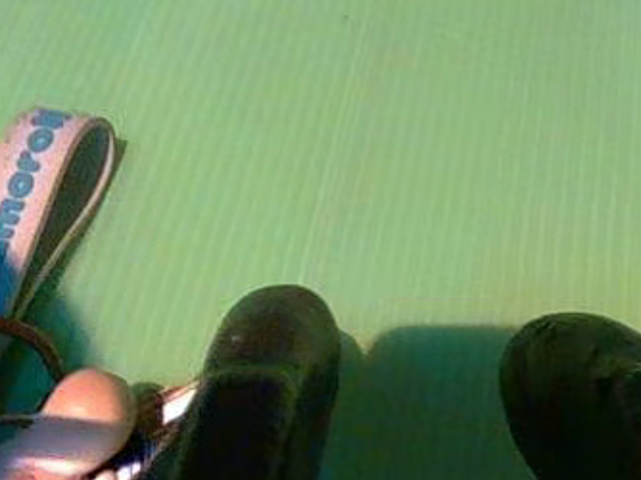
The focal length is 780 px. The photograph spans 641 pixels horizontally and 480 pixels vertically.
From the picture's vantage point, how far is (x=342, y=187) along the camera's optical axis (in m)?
0.146

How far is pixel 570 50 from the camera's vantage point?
0.156m

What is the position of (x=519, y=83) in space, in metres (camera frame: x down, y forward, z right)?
(-0.031, 0.154, 0.039)

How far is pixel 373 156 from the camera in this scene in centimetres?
14.9

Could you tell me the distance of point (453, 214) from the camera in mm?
140

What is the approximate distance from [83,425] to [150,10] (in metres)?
0.106

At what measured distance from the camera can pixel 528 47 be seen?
15.8 cm

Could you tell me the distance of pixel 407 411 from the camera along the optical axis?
4.77 inches

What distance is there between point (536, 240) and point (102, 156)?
8.3 cm

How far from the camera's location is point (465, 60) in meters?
0.158

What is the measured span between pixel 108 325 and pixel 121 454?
1.52 inches

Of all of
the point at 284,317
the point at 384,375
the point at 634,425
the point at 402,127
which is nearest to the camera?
the point at 634,425

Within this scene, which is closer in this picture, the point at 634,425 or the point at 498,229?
the point at 634,425

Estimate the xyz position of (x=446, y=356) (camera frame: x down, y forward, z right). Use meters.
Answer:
(0.019, 0.126, 0.021)

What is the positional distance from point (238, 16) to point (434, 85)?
1.84 inches

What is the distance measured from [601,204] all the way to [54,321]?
10.0cm

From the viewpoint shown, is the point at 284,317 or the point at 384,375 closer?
the point at 284,317

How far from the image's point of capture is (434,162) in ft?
0.481

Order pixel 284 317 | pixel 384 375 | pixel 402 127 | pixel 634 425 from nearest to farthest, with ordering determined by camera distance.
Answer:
pixel 634 425
pixel 284 317
pixel 384 375
pixel 402 127

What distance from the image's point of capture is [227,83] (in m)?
0.162

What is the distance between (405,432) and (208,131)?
2.88 inches

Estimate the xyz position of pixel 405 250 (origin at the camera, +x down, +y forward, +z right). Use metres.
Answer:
(0.002, 0.138, 0.015)
